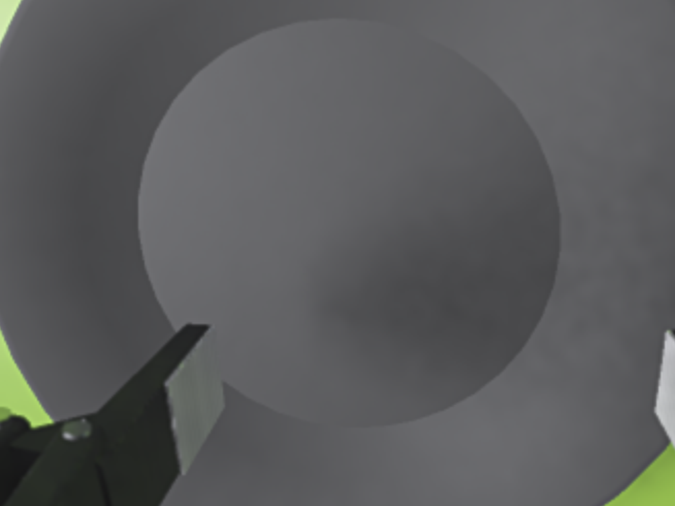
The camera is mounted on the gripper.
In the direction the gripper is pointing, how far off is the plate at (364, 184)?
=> About 2.9 cm, forward only.
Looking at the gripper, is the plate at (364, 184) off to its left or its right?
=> Left, I think.
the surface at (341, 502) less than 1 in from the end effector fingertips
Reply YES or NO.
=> NO
